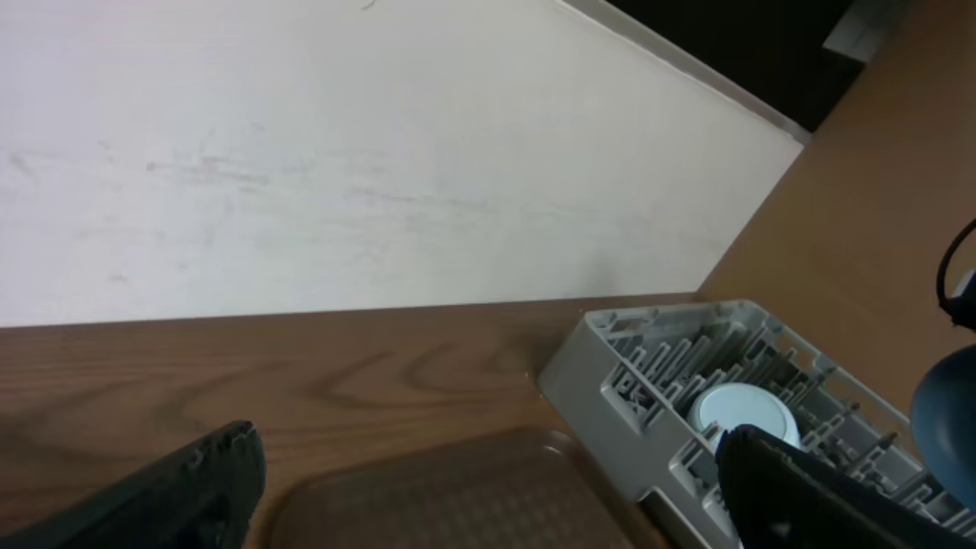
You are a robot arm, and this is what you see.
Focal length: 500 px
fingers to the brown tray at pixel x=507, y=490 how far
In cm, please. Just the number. 36.8
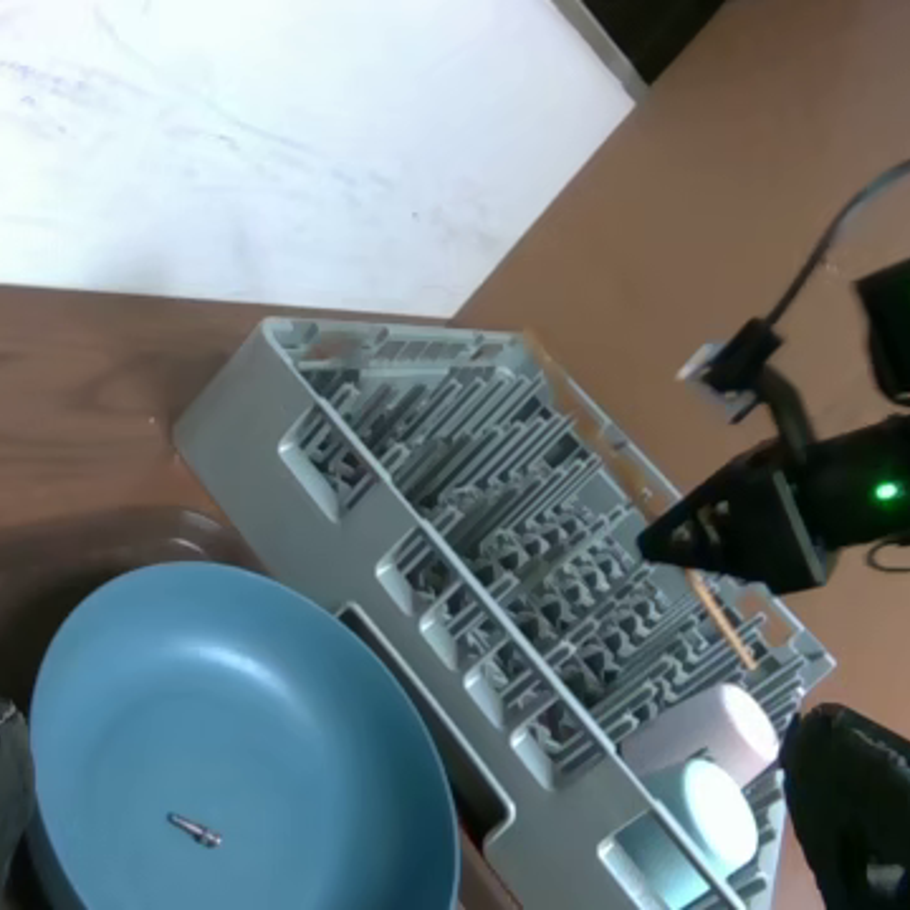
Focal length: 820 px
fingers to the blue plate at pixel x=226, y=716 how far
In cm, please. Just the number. 32.8
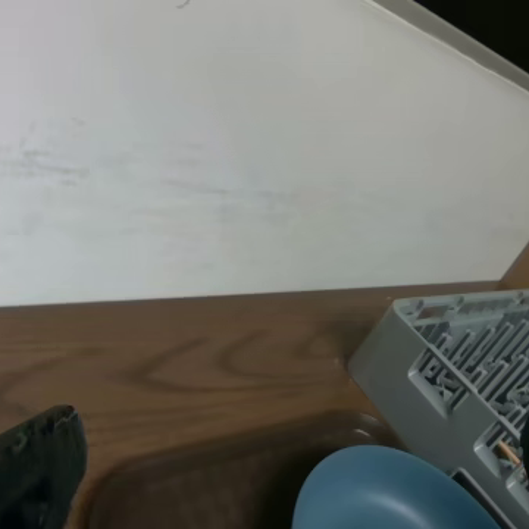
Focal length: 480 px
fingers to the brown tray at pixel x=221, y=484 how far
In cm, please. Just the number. 32.3
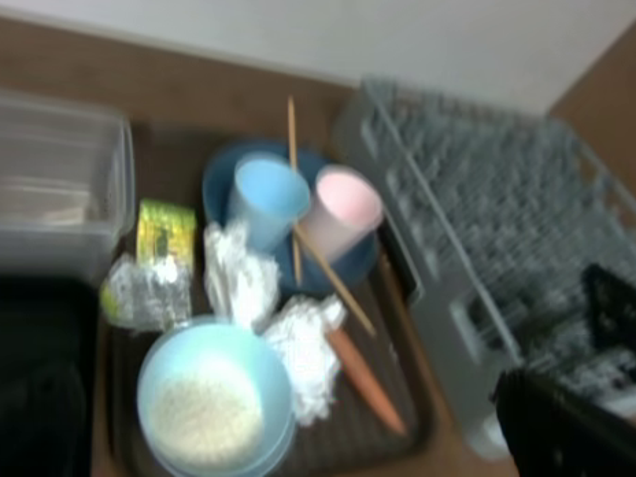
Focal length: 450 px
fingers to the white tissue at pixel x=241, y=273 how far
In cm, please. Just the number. 28.9
